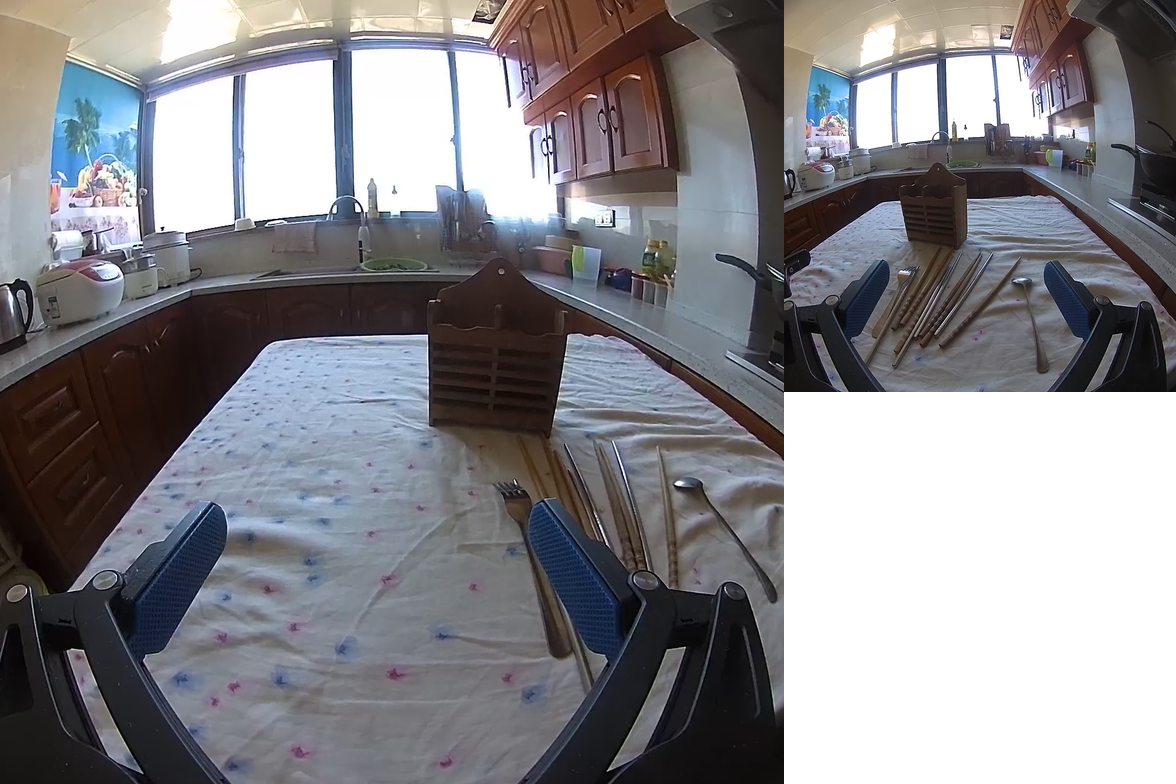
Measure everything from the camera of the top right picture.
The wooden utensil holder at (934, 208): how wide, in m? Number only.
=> 0.159
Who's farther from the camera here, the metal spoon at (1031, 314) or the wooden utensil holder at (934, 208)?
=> wooden utensil holder
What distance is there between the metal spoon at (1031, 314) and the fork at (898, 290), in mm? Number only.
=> 211
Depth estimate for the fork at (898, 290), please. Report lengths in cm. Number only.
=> 27.5
